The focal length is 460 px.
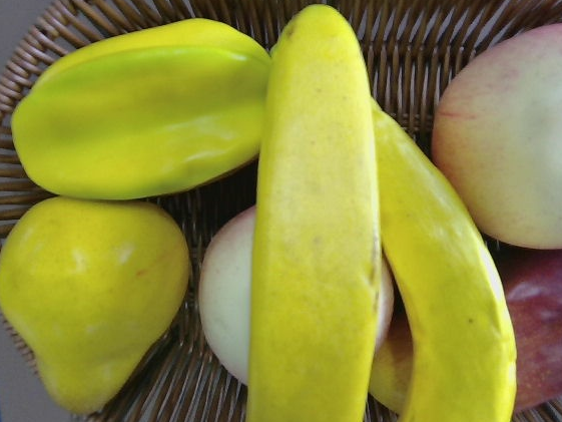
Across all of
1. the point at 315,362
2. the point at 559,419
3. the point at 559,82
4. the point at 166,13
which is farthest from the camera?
the point at 559,419

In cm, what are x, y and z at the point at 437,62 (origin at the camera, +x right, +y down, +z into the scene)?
(7.0, -6.6, 21.0)

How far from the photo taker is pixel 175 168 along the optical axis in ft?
0.535

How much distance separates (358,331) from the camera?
0.421ft

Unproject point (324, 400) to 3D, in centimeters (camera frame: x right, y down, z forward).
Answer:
(1.2, 5.3, 12.9)

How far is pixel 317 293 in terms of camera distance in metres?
0.128

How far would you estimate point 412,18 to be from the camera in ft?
0.647

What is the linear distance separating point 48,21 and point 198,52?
66 millimetres

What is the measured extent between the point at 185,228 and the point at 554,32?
0.167 m

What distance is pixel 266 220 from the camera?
0.435ft

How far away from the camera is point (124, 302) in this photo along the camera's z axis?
161mm

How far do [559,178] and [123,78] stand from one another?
14.7 centimetres

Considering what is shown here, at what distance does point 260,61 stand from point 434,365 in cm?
12.0

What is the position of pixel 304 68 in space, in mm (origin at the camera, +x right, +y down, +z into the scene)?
(7, -43, 141)

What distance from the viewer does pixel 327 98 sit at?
0.454 feet

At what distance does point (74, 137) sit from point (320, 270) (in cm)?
9.9

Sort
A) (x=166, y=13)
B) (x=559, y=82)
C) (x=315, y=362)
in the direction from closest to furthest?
(x=315, y=362)
(x=559, y=82)
(x=166, y=13)

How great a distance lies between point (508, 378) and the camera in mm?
154

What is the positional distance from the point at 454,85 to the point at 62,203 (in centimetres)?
15.3

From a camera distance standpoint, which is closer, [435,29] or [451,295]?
[451,295]

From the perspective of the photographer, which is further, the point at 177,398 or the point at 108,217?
the point at 177,398

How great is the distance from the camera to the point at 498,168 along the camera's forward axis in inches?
6.26

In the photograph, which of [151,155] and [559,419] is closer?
[151,155]
